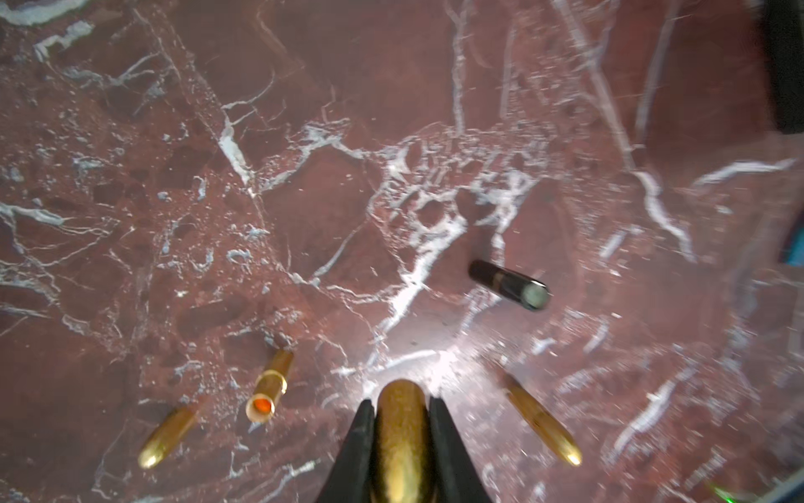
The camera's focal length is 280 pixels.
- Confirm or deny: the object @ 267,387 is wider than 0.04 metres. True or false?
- false
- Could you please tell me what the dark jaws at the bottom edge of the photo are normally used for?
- Gripping and picking things up
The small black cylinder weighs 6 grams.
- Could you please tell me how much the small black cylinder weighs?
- The small black cylinder weighs 6 grams.
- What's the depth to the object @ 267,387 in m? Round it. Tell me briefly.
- 0.18 metres or so.
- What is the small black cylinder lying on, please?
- A reddish-brown marbled surface with white veins
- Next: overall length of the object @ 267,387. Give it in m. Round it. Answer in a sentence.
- I make the object @ 267,387 about 0.06 metres.
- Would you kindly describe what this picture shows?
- Several small gold-coloured objects and a black cylinder lie on a reddish-brown, white-veined marbled surface, with a dark gripper around a gold object at the bottom edge.
